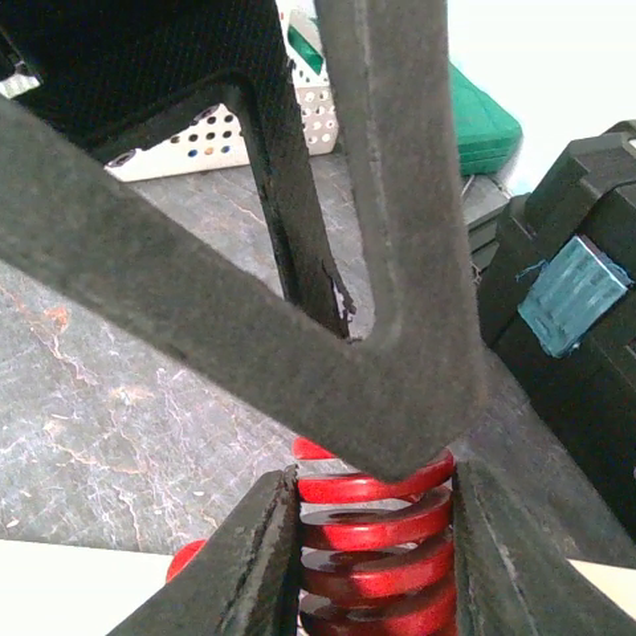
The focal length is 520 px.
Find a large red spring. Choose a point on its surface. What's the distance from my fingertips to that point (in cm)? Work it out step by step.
Where the fingertips would meet: pixel (364, 493), depth ≈ 9.6 cm
Large red spring: pixel (379, 566), depth ≈ 8.4 cm
Forward = object depth - fingertip depth = 8.4 - 9.6 = -1.2 cm
Right of the fingertips ≈ 0.2 cm
Down from the fingertips ≈ 0.8 cm
Straight-line distance = √(forward² + right² + down²) = √((-1.2)² + 0.2² + 0.8²) = 1.5 cm
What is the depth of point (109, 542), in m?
0.264
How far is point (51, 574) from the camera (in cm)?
23.7
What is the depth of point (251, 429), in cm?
32.3
